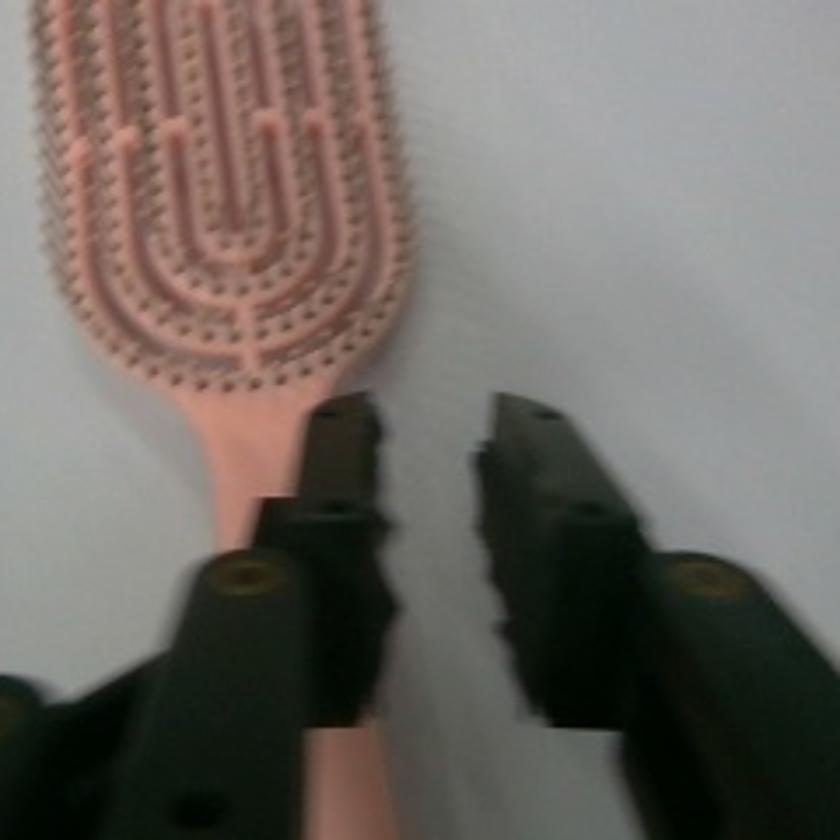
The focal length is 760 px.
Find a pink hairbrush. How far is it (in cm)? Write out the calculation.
Position in the image: (225, 180)
Edge pixels: (59, 280), (408, 254)
Span in the image = sqrt((408 - 59)^2 + (280 - 254)^2) = 350 px
Physical span ≈ 7.1 cm
Distance from the camera = focal length * physical span / span in the image = 760 * 7.1 / 350 = 15.4 cm
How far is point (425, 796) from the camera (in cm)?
15.0
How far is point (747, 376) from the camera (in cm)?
16.9
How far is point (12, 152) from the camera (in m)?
0.164
